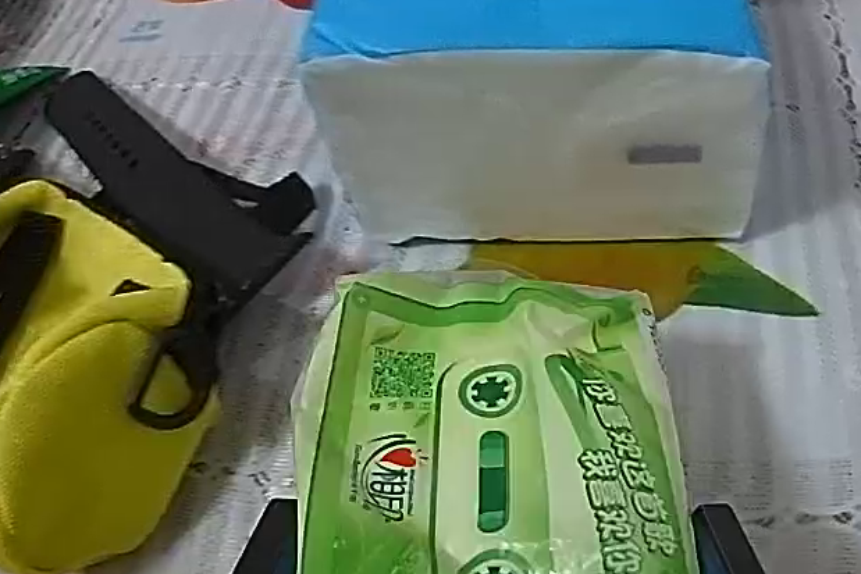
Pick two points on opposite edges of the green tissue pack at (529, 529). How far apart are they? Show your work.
Real span ≈ 5.0 cm
Edges: (300, 526), (690, 532)
Apparent span = √((690 - 300)² + (532 - 526)²) = 390 px
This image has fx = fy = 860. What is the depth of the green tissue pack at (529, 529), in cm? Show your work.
Depth = focal length · real span / apparent span = 860 · 5.0 / 390 = 11.0 cm
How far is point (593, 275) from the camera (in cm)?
18.6
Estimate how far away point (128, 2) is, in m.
0.271
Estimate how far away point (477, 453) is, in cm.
11.4
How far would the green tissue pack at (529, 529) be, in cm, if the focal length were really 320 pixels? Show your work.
Depth = focal length · real span / apparent span = 320 · 5.0 / 390 = 4.1 cm
